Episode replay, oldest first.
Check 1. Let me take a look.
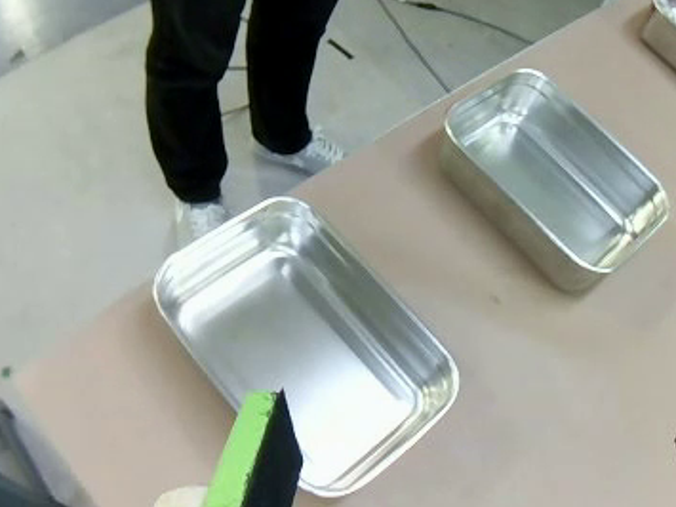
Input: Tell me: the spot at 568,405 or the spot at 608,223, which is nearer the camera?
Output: spot at 568,405
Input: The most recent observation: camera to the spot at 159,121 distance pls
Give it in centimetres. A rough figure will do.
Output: 126
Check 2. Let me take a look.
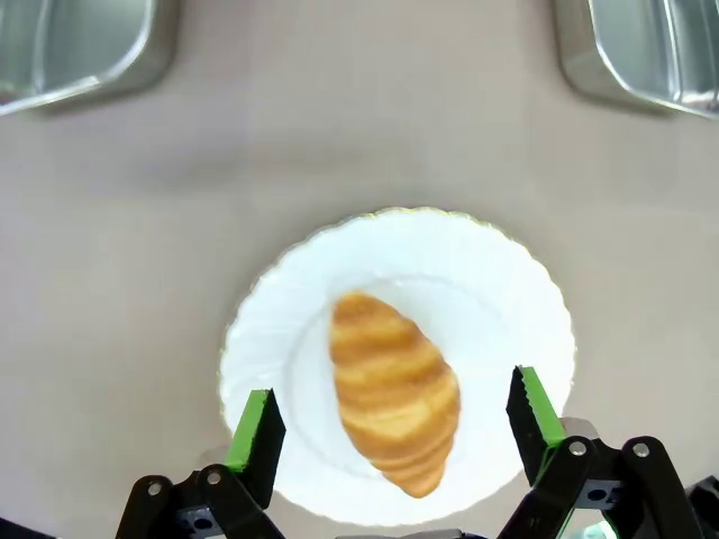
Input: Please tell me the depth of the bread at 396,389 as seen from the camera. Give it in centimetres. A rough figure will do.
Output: 20
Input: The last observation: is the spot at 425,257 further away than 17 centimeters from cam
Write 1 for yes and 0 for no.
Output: 1
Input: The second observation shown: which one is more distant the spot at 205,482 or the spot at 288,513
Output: spot at 288,513
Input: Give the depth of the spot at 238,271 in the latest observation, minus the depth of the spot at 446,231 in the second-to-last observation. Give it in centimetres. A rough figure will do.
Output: -32
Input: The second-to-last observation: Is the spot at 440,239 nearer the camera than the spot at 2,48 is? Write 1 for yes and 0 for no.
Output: 1
